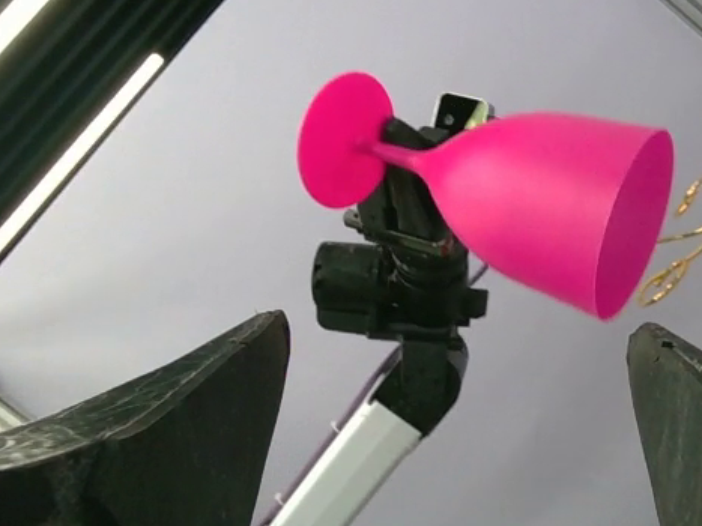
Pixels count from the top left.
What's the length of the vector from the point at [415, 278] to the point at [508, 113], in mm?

approx. 485 millimeters

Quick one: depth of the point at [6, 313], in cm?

approx. 94.1 centimeters

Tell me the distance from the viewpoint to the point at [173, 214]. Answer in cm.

approx. 92.0 centimeters

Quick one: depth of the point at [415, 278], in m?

approx. 0.483 meters

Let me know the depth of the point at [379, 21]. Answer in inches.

approx. 35.1 inches

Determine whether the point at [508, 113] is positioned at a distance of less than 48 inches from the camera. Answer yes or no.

yes

